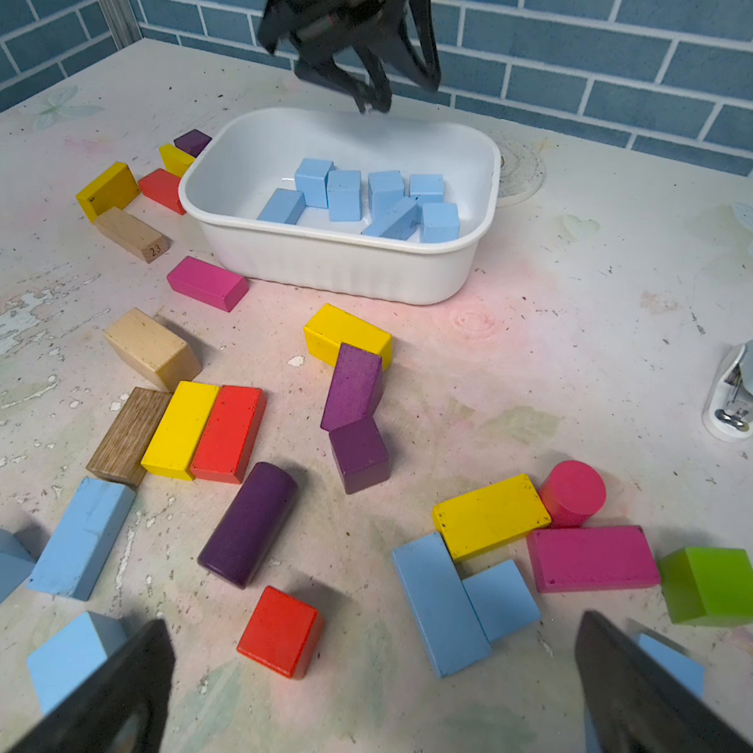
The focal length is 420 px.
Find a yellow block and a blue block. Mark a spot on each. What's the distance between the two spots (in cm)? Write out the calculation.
Yellow block: pixel (485, 519), depth ≈ 23.7 cm
Blue block: pixel (71, 563), depth ≈ 23.2 cm
Gap in the image plane ≈ 23.0 cm
Depth gap = 23.7 − 23.2 = 0.5 cm
Straight-line distance = √(gap in the image plane² + depth gap²) = √(23.0² + 0.5²) = 23.0 cm
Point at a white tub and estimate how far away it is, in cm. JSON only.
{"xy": [322, 255], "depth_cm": 31.9}
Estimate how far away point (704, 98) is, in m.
0.427
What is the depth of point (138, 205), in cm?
43.5
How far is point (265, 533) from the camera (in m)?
0.230
